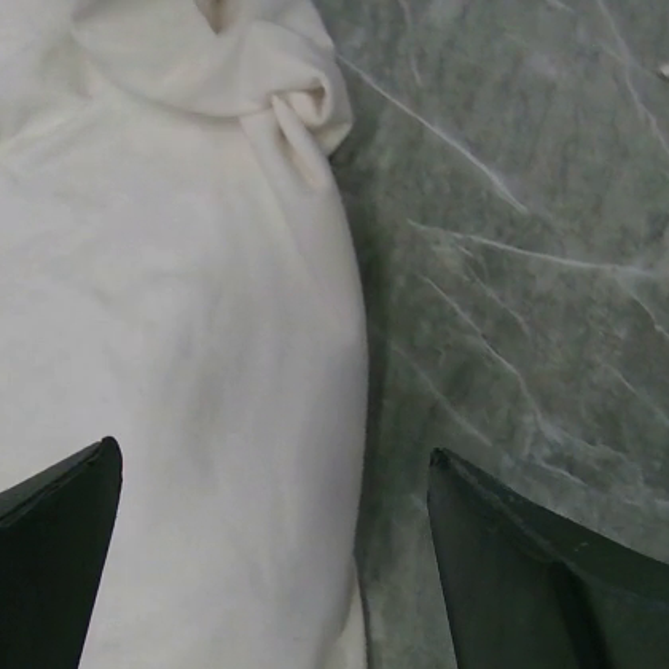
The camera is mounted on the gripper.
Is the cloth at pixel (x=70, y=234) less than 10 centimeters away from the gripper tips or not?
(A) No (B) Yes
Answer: (A)
